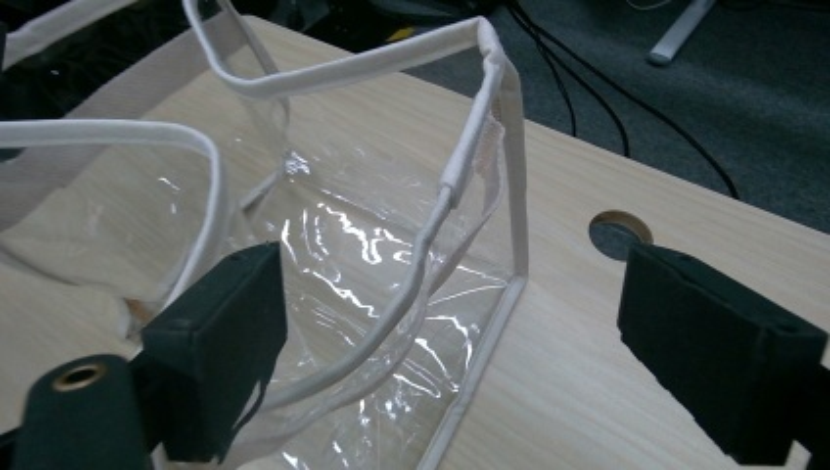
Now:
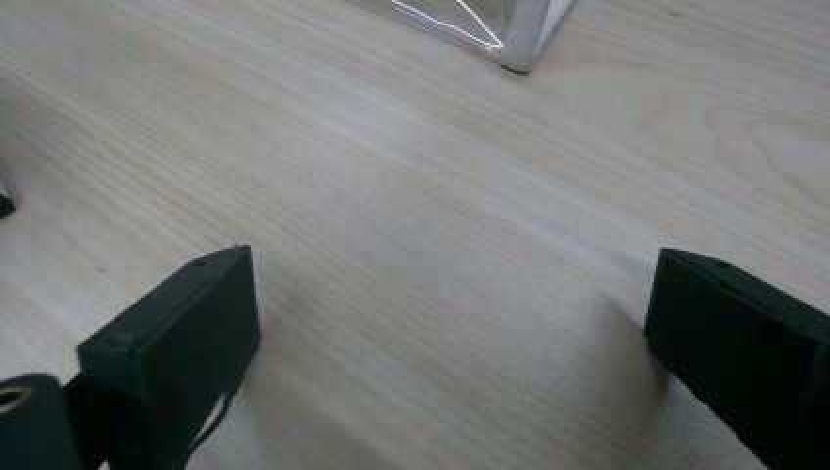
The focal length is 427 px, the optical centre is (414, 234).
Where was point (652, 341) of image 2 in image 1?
on the gripper
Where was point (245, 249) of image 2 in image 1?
on the gripper
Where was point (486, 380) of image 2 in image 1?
out of view
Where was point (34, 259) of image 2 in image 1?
out of view
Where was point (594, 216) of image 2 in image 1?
out of view
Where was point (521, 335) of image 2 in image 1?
out of view
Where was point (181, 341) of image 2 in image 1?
on the gripper
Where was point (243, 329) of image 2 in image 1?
on the gripper
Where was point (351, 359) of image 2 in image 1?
out of view
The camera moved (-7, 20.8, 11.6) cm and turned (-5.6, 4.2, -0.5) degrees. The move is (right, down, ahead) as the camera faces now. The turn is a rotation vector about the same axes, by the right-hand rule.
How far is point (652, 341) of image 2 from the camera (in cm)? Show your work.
Same point in image 1: it moves with the camera, so can't triangulate
Depth ≈ 9.6 cm
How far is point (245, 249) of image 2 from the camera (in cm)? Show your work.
Same point in image 1: it moves with the camera, so can't triangulate
Depth ≈ 7.8 cm
